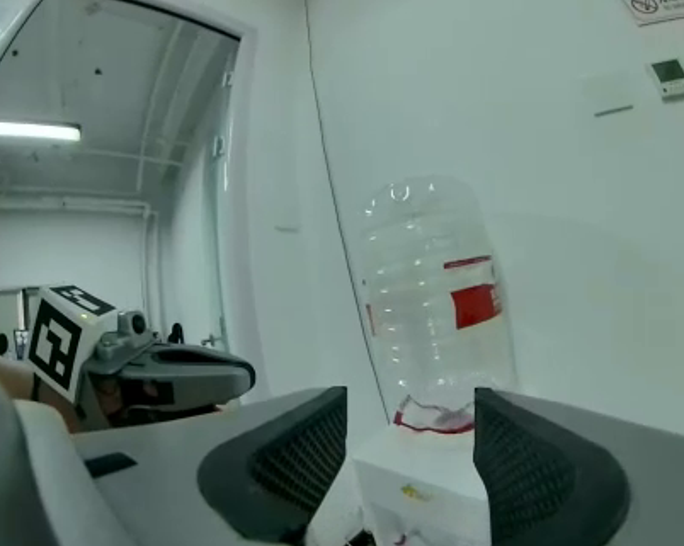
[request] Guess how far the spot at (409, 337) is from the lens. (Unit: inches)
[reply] approximately 15.2 in
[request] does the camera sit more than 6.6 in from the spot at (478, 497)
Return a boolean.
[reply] true
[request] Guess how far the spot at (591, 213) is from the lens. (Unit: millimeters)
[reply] approximately 333 mm
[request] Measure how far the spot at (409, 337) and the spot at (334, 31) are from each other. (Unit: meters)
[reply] approximately 1.247 m
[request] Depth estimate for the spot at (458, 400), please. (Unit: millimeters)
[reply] approximately 374 mm
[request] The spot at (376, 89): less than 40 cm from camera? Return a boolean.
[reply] false
